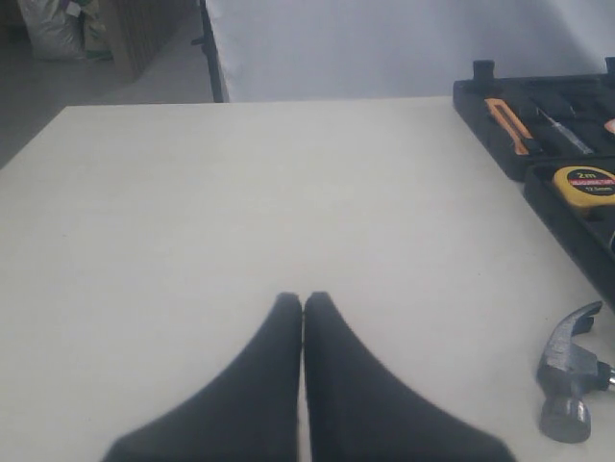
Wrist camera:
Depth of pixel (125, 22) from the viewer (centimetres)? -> 281.7 cm
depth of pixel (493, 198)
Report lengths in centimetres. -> 44.0 cm
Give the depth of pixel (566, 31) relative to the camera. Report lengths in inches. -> 25.6 in
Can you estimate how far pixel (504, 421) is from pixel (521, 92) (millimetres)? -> 407 mm
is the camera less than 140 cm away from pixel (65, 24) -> No
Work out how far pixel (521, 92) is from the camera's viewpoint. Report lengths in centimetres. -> 56.0 cm
